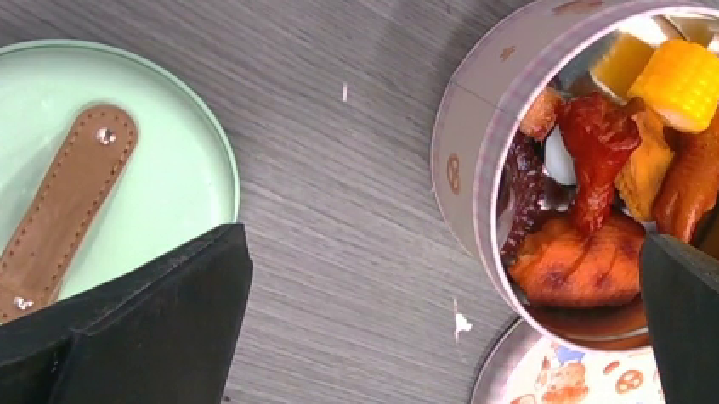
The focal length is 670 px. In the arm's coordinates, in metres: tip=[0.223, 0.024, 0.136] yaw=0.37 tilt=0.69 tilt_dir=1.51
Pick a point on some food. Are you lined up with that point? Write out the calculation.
Food: at (600, 136)
Spot straight below the gripper: (341, 130)
Gap right in the image: about 0.090 m
Gap up in the image: about 0.002 m
Image right, in the arm's axes = (cos(yaw), sin(yaw)) = (cos(0.37), sin(0.37)) = (0.932, 0.362)
Image up, in the arm's axes = (-sin(yaw), cos(yaw)) = (-0.362, 0.932)
Move = gap right * image right + gap up * image up = 0.090 * (0.932, 0.362) + 0.002 * (-0.362, 0.932) = (0.083, 0.034) m
Target = tip + move = (0.223, 0.024) + (0.083, 0.034) = (0.306, 0.058) m
Length of the move = sqrt(0.083^2 + 0.034^2) = 0.090 m
Lined up (within 0.02 m)? 0.090 >= 0.02, so no
